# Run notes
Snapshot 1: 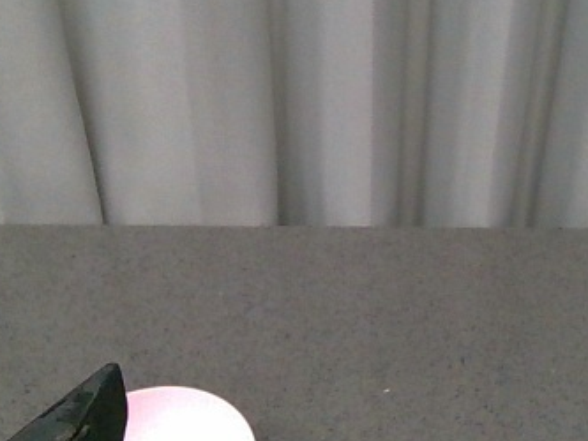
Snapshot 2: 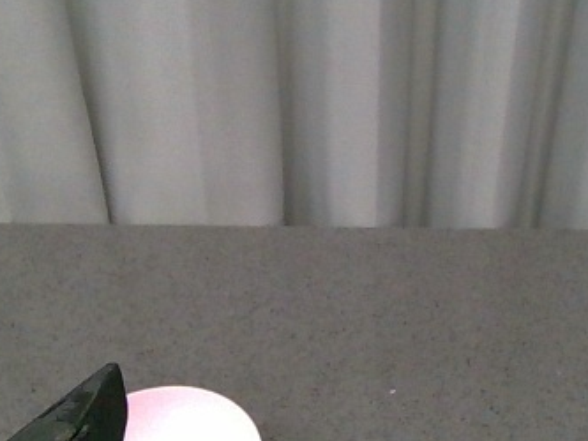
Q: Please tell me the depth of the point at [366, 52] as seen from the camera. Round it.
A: 0.62 metres or so.
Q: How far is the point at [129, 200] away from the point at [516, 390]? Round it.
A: 0.42 metres
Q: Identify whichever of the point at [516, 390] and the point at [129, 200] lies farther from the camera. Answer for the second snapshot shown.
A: The point at [129, 200] is the more distant one.
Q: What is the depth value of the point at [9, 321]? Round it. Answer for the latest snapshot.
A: 0.59 metres from the camera.
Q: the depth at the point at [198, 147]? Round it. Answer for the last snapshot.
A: That's 0.68 metres.
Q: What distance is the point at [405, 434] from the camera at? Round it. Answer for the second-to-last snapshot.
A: Looks like 0.47 metres.
